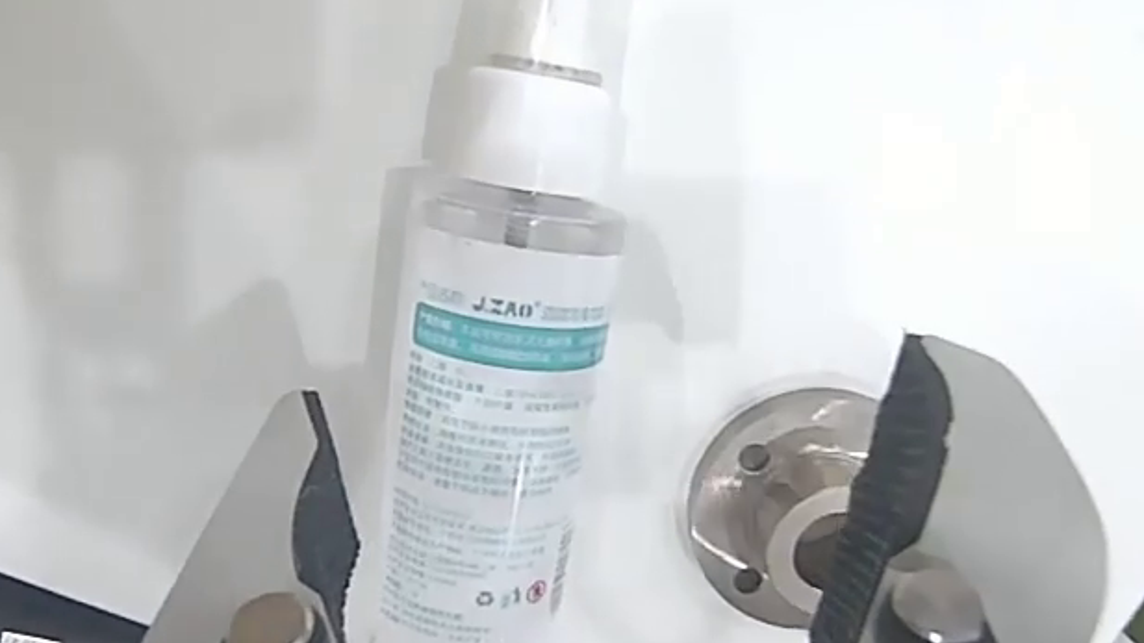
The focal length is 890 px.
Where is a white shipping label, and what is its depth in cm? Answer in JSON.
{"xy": [501, 334], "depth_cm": 15.8}
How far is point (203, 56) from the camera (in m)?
0.17
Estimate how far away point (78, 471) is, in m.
0.20
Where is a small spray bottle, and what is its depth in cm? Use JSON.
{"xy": [518, 238], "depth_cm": 15.6}
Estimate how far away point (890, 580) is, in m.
0.09
